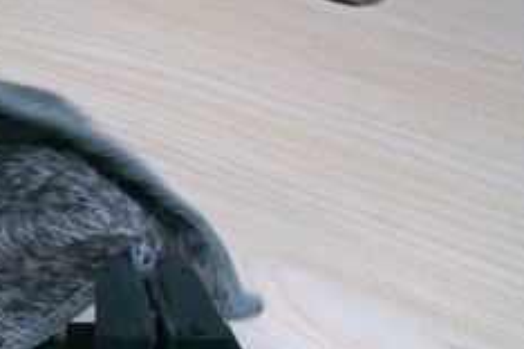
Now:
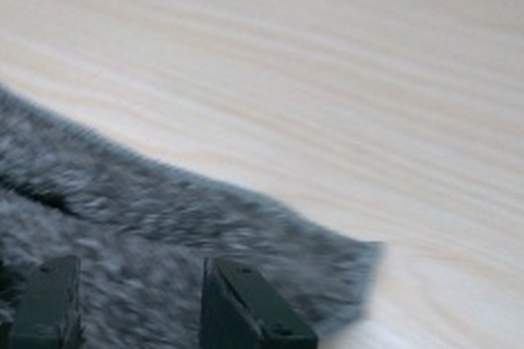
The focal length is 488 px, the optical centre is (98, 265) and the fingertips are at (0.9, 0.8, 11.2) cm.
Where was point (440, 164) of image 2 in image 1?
[298, 185]
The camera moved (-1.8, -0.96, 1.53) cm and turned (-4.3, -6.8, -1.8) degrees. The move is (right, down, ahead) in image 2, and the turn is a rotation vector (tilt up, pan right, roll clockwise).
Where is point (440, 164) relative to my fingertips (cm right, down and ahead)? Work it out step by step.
Same point in image 1: (298, 185)
Lens distortion: small
Without the rotation = (298, 185) rotated by (4.3, 6.8, 1.8) degrees = (377, 149)
Shift in x = 377 - 440 = -63 px
Pixels from centre = 377 - 98 = 279 px
Depth = (focal length * move right - pixels from centre * move ahead) / shift = (488 * (-1.8) - 279 * 1.53) / (-63) = (-878.4 - 426.87) / (-63) = -1305.27 / (-63) = 20.7 cm
Right of the camera ≈ 14.7 cm
Down from the camera ≈ -4.3 cm
Offset = (right, down, depth) - fingertips = (14.7, -4.3, 20.7) - (0.9, 0.8, 11.2) = (13.8, -5.1, 9.5) cm
Between the fingers? no
